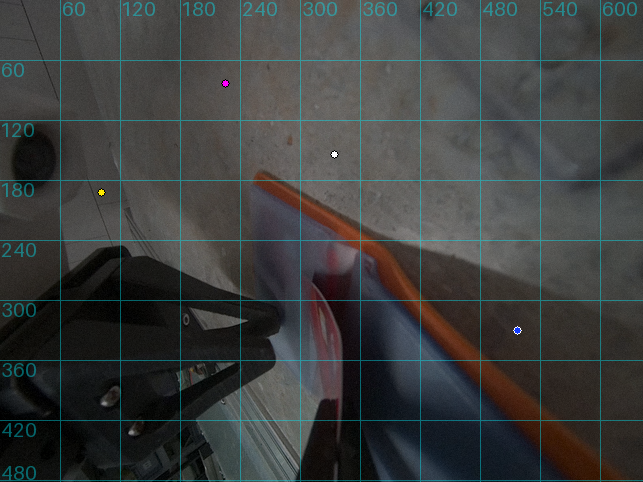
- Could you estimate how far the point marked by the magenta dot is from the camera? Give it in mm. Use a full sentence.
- The camera is separated from the point marked by the magenta dot by 131 mm.
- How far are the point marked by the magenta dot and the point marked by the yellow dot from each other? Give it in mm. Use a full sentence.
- The estimated distance from the point marked by the yellow dot to the point marked by the magenta dot is 553 mm.
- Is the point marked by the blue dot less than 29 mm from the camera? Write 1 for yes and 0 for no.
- 0
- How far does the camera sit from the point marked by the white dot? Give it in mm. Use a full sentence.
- Seen from the camera, the point marked by the white dot lies at a depth of 90 mm.
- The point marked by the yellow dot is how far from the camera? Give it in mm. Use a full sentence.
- The point marked by the yellow dot sits 538 mm from the camera.
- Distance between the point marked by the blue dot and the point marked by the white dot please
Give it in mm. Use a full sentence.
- The point marked by the blue dot and the point marked by the white dot are 69 mm apart.
